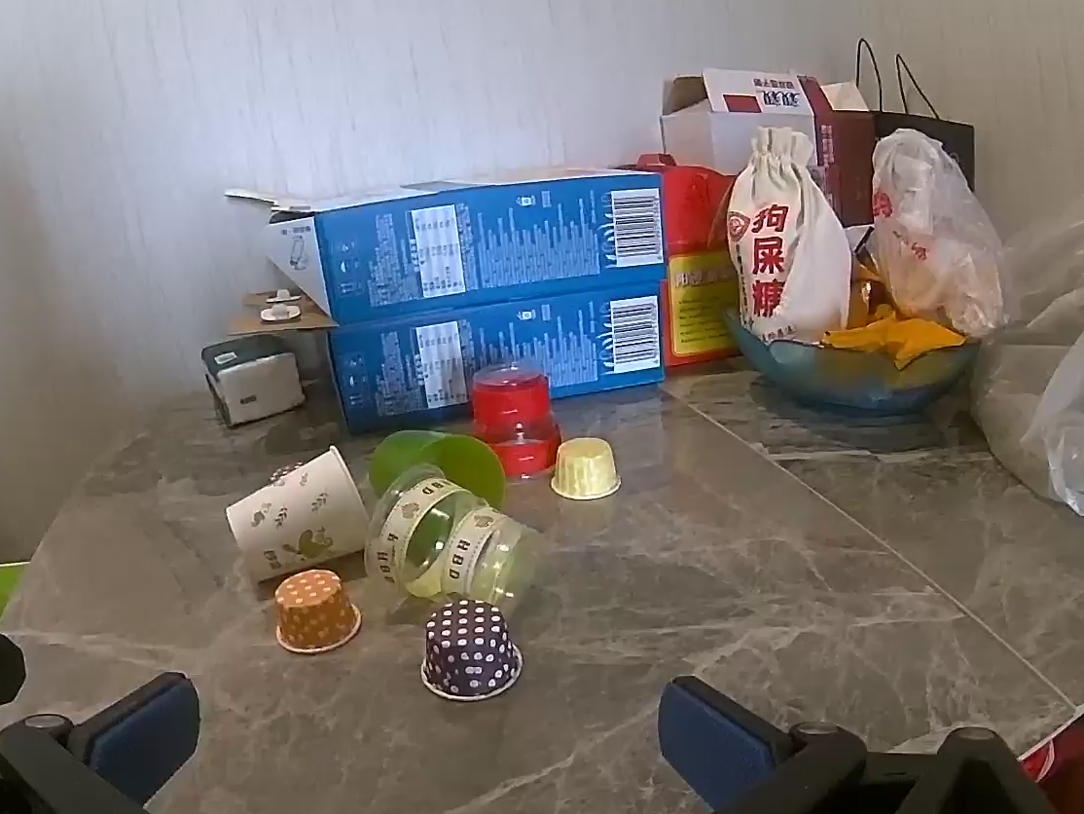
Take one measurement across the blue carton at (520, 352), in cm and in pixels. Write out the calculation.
Actual span ~ 31.3 cm
Opposite edges: (337, 382), (660, 330)
Span in pixels = sqrt((660 - 337)**2 + (382 - 330)**2) = 327 px
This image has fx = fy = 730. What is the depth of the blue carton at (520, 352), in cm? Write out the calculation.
Depth = focal length * actual span / span in pixels = 730 * 31.3 / 327 = 69.9 cm
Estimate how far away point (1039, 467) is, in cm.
38.4
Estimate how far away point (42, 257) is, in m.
0.772
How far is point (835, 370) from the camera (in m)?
0.505
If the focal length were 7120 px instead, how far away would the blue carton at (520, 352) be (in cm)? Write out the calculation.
Depth = focal length * actual span / span in pixels = 7120 * 31.3 / 327 = 681.5 cm
